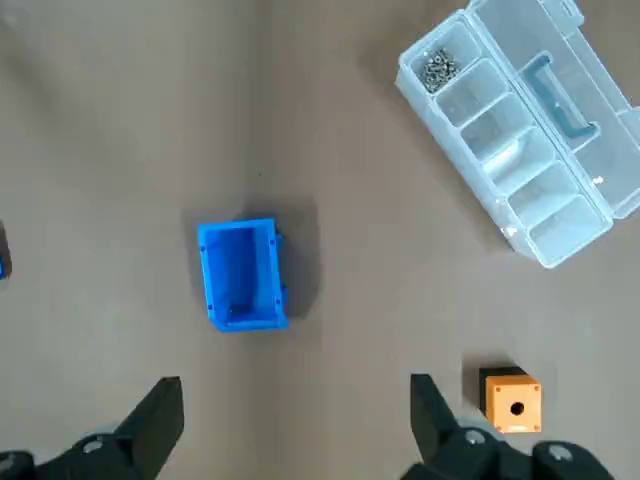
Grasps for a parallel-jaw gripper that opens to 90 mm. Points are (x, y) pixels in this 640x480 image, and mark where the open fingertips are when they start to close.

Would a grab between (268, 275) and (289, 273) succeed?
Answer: Yes

